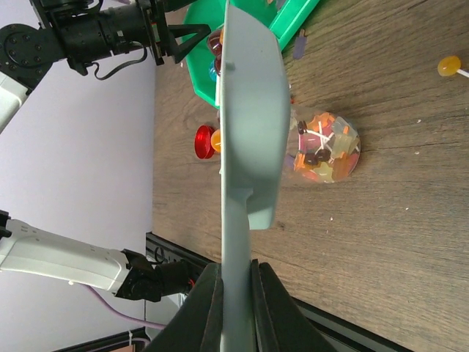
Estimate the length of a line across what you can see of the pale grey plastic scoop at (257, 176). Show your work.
Actual size ≈ 2.2 cm
Edges: (221, 176), (280, 176)
Apparent size = 280 - 221 = 59 px
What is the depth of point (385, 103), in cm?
26.8
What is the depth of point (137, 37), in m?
0.391
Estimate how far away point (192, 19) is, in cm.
52.2
